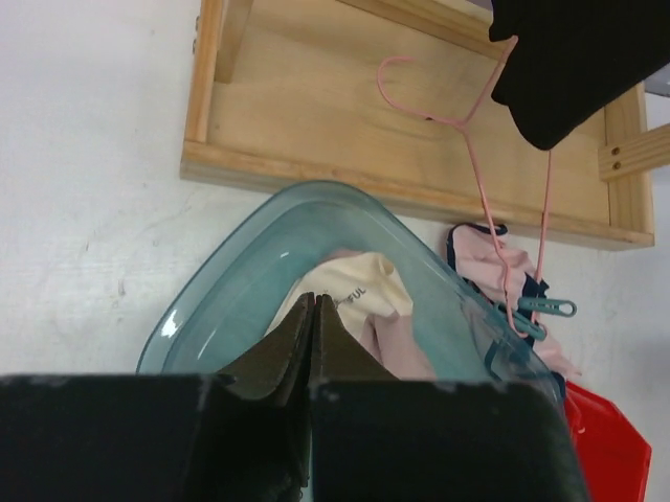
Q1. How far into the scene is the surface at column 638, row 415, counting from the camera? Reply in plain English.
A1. From where the picture was taken, the surface at column 638, row 415 is about 542 mm away.

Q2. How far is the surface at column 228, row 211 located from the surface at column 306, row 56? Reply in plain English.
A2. From the surface at column 228, row 211 to the surface at column 306, row 56 it is 177 mm.

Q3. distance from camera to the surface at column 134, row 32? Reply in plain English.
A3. The camera sees the surface at column 134, row 32 at a depth of 352 mm.

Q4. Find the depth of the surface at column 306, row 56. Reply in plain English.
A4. The depth of the surface at column 306, row 56 is 408 mm.

